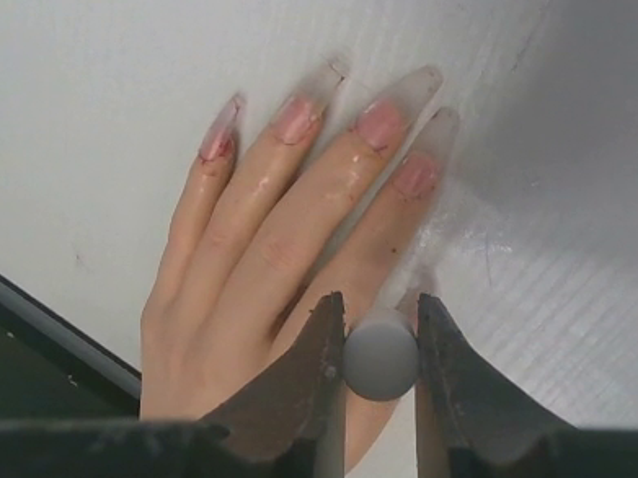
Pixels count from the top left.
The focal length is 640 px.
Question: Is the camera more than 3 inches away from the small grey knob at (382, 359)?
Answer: yes

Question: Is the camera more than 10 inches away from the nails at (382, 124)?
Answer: no

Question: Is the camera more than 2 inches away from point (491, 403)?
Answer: yes

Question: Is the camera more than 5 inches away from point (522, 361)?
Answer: yes

